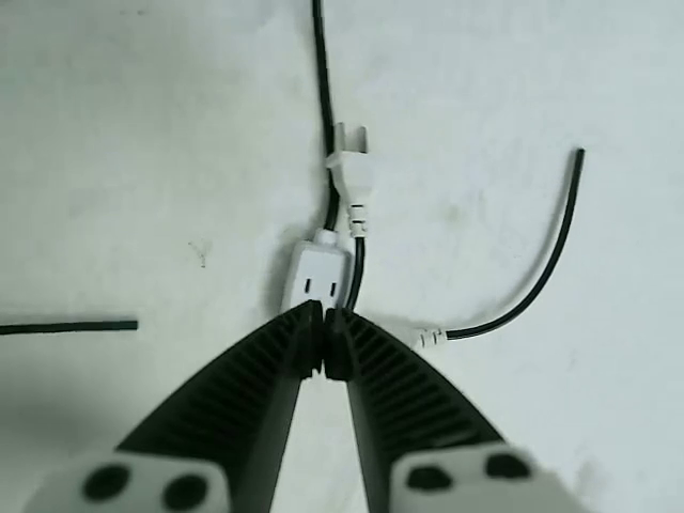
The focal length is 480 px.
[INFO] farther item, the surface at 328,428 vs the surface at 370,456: surface at 328,428
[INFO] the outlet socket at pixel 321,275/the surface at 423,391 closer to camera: surface at 423,391
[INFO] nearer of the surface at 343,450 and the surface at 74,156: surface at 74,156
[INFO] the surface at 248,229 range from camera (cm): 24.4
